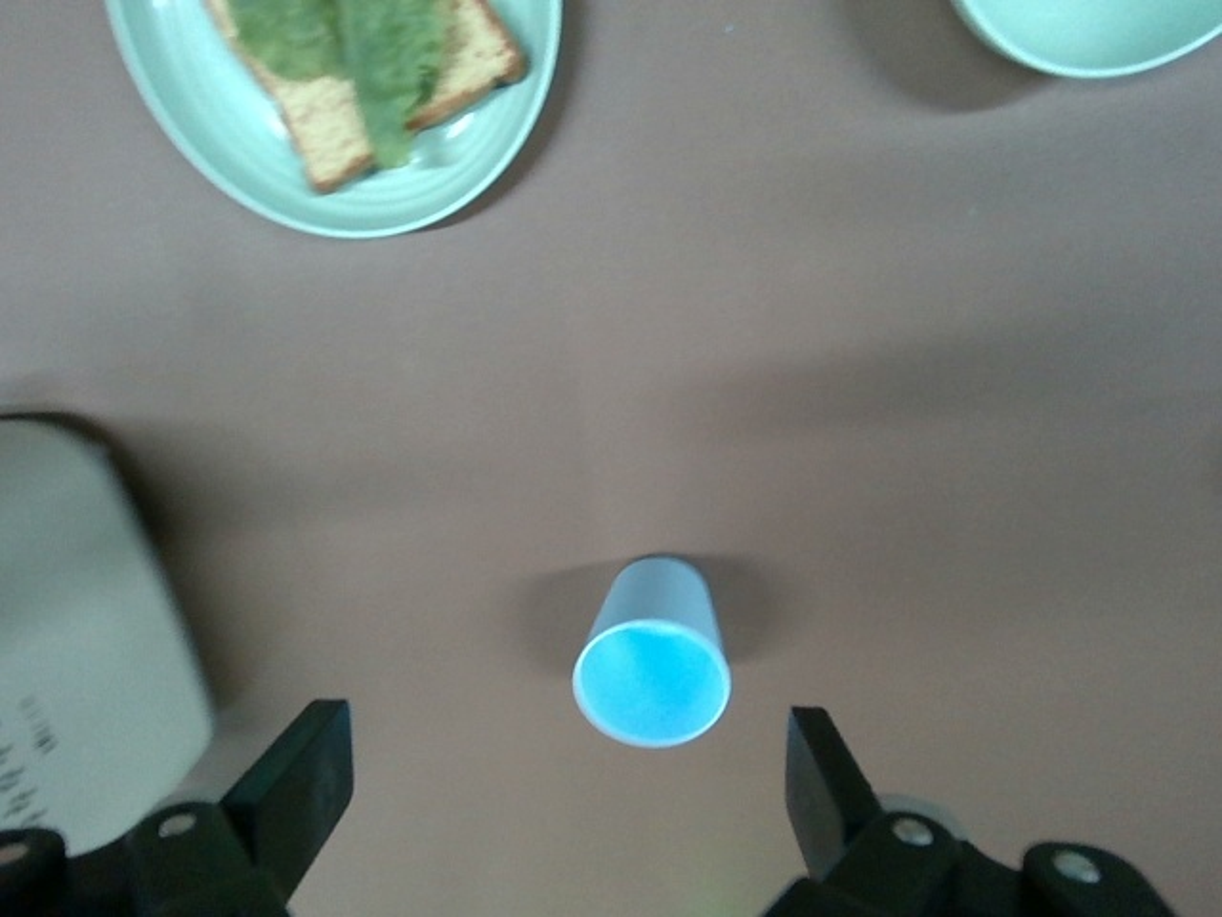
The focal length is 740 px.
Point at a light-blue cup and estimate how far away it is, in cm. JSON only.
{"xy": [652, 673], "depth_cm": 41.9}
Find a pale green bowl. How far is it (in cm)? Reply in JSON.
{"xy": [1093, 39], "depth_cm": 30.1}
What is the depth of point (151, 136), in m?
0.364
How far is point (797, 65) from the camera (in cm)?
33.3
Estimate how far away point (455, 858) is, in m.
0.544
